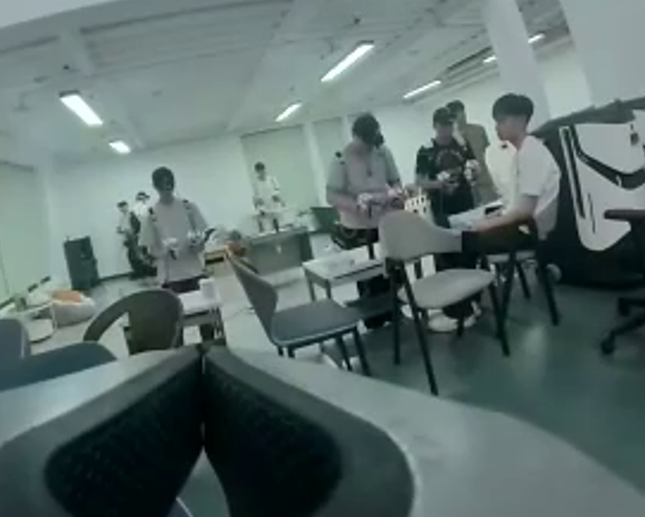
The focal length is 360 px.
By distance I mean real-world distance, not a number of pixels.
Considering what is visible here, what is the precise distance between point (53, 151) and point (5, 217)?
6.390ft

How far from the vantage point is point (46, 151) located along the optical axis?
5.407m

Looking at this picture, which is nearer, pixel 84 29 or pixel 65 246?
pixel 84 29

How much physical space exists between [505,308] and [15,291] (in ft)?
20.254

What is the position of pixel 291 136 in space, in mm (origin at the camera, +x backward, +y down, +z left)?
(-7474, -2563, 578)

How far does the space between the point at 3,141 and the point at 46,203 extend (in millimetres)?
1791

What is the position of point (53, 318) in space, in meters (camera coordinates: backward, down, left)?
(-4.288, 1.066, 3.712)

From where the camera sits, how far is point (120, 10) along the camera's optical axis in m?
1.761

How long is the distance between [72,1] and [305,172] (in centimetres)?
634.5

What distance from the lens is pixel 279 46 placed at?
12.140 ft

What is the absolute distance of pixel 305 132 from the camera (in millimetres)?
7580

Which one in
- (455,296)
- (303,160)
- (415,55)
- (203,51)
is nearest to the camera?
(455,296)

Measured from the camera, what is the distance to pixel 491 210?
2656 millimetres

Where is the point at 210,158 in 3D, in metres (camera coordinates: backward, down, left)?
(-6.895, -2.005, 2.218)

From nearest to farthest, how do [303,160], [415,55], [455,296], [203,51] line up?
1. [455,296]
2. [203,51]
3. [415,55]
4. [303,160]

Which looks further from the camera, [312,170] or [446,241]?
[312,170]

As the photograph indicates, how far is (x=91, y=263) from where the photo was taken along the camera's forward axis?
20.860 ft

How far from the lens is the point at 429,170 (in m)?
3.518

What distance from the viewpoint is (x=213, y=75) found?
4.028m

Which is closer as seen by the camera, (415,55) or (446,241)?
(446,241)

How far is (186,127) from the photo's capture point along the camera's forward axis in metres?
6.066

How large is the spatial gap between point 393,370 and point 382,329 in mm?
641

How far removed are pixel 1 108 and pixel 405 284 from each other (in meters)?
4.737
